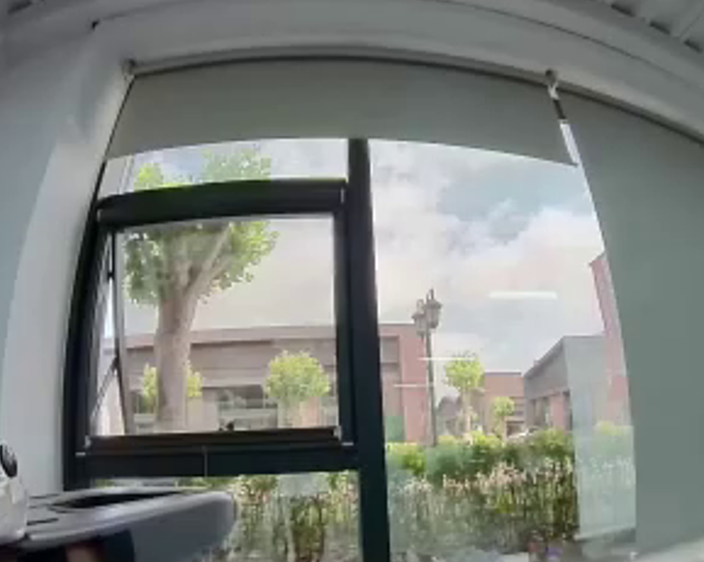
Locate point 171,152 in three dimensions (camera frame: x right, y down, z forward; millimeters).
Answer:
(-671, -515, 1386)

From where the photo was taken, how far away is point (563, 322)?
110.3cm

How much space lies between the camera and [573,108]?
4.952 feet

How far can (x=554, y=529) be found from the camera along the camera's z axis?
84.6 cm

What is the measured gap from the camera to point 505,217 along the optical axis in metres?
1.25

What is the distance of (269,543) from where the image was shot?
967 mm

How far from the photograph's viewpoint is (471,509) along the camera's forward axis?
87.4 cm

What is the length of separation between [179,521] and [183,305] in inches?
45.85

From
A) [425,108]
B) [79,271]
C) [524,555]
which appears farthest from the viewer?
[425,108]

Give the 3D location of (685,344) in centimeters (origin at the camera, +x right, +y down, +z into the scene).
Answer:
(124.3, 14.4, 107.5)

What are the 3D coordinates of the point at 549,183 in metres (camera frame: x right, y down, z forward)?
(0.718, -0.397, 1.321)

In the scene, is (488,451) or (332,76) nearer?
(488,451)

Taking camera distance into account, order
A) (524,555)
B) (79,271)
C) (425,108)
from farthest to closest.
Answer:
(425,108)
(79,271)
(524,555)

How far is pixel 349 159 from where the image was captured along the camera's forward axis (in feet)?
4.35

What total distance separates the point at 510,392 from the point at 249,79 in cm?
147.7

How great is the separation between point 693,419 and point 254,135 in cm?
185.5

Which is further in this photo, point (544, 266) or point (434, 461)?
point (544, 266)

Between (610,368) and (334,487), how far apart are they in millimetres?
1003

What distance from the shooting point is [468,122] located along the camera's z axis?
4.585 ft

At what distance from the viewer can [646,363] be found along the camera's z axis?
3.378 feet

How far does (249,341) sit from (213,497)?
1024 mm

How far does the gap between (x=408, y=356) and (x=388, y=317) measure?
130mm

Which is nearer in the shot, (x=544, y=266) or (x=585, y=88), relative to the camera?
(x=544, y=266)
